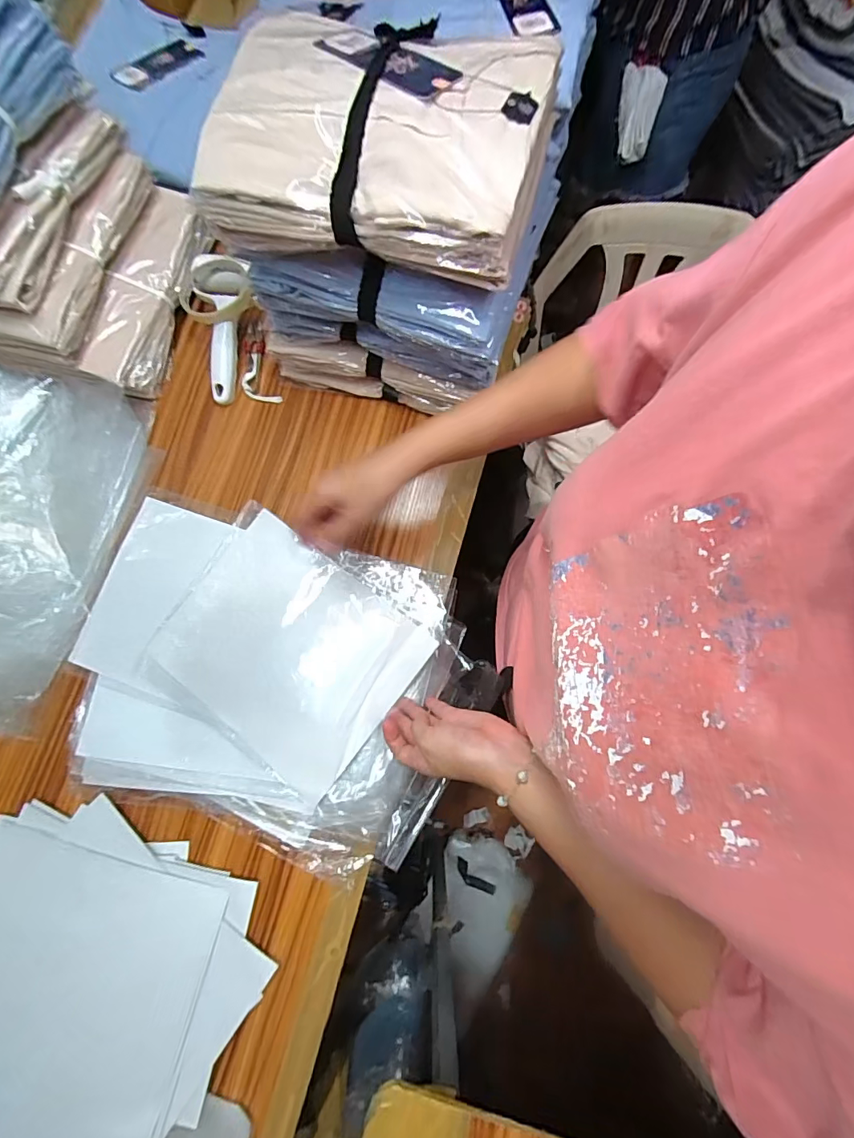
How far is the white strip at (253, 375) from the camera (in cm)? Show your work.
Opposite edges: (251, 351), (278, 405)
Real size ≈ 7.5 cm
Apparent size = √((278 − 251)² + (405 − 351)²) = 60 px
Focal length ≈ 460 px
Distance = focal length × real size ÷ apparent size = 460 × 7.5 ÷ 60 = 57.5 cm
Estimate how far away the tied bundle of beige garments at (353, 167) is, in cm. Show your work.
Opposite edges: (209, 113), (544, 165)
Real size ≈ 27.1 cm
Apparent size = √((544 − 209)² + (165 − 113)²) = 339 px
Distance = focal length × real size ÷ apparent size = 460 × 27.1 ÷ 339 = 36.8 cm
